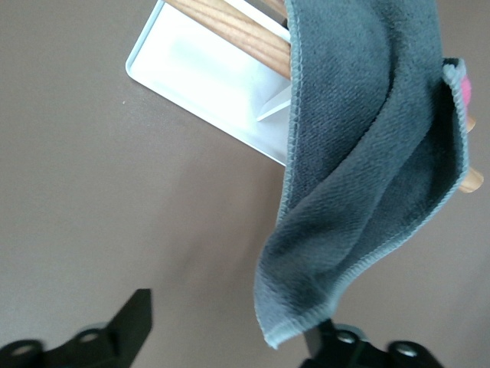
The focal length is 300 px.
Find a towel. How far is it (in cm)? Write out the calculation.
Position in the image: (367, 176)
Opposite edges: (286, 166), (457, 185)
Size in pixels = √((457 − 286)² + (185 − 166)²) = 172 px
True size ≈ 7.7 cm
Distance from the camera = focal length × true size ÷ size in pixels = 300 × 7.7 ÷ 172 = 13.4 cm
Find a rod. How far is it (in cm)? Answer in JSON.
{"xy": [229, 22], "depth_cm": 18.4}
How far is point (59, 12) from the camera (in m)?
0.235
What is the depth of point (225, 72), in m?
0.257
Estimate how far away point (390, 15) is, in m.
0.146
